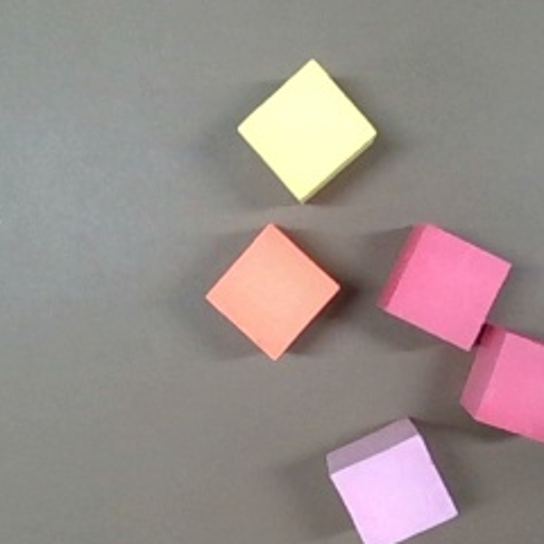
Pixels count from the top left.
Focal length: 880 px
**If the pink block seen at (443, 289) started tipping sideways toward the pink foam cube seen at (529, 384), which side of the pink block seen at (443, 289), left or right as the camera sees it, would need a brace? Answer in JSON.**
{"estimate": "right"}

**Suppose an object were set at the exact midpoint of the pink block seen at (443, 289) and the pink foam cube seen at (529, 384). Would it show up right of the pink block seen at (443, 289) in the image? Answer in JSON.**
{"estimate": "yes"}

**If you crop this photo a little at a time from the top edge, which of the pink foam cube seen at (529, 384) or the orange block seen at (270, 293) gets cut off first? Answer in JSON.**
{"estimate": "the orange block"}

